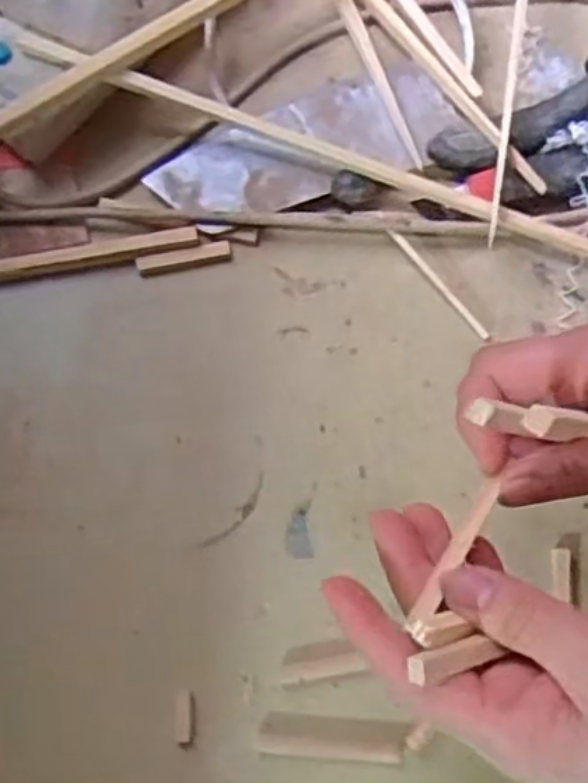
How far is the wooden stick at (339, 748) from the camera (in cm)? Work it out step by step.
Opposite edges: (256, 746), (404, 754)
Real size ~ 7.9 cm
Size in pixels = sqrt((404 - 256)**2 + (754 - 746)**2) = 148 px
Focal length ~ 840 px
Distance = focal length * real size / size in pixels = 840 * 7.9 / 148 = 44.8 cm
